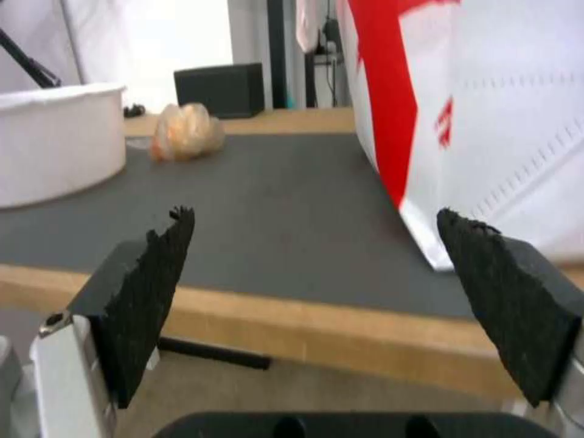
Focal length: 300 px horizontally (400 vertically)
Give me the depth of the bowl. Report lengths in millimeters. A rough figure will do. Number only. 362
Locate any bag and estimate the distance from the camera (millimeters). (486, 122), 188 millimetres
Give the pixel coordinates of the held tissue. Held tissue not visible.
